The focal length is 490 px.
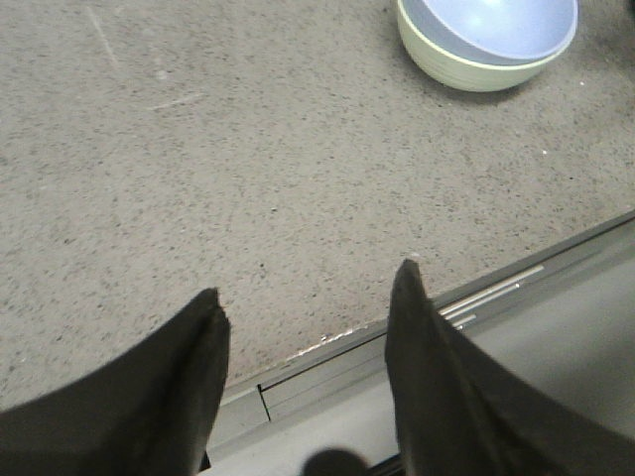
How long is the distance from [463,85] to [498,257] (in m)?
0.127

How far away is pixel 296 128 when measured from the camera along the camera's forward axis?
0.371 m

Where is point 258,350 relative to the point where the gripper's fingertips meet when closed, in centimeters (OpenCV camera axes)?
(-3.6, 4.8, 18.3)

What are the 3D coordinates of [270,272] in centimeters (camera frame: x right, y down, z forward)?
(-3.1, 3.6, 32.1)

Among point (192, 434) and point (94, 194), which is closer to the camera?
point (192, 434)

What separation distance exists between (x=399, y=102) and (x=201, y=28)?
17.5 centimetres

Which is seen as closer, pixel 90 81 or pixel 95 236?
pixel 95 236

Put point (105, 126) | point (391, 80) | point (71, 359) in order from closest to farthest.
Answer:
point (71, 359)
point (105, 126)
point (391, 80)

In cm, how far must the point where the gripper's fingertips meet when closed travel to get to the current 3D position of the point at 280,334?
19.3

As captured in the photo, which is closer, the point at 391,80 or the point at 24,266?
the point at 24,266

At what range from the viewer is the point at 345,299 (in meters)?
0.316

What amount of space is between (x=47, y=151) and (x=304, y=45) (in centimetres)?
21.2

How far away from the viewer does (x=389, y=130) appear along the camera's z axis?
0.375 meters

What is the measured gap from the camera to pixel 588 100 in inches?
15.68

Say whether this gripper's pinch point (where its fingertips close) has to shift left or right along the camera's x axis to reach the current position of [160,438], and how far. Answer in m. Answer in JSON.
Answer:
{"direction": "left", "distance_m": 0.021}

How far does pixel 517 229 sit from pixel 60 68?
1.190ft

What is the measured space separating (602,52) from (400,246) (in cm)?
26.3

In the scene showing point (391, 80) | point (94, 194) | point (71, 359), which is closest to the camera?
point (71, 359)

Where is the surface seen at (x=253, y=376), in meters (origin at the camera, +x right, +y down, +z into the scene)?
(-0.038, 0.094, 0.292)

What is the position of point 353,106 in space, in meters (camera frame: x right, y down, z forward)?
(0.028, -0.087, 0.383)

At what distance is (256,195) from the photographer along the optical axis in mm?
345

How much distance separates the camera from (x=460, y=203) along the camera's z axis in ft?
1.151

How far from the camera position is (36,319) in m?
0.299

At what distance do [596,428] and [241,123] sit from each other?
335 millimetres

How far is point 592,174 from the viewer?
36.8 centimetres

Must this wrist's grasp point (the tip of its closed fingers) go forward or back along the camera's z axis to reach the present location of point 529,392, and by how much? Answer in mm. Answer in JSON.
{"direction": "back", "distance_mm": 41}

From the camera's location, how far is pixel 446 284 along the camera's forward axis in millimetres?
324
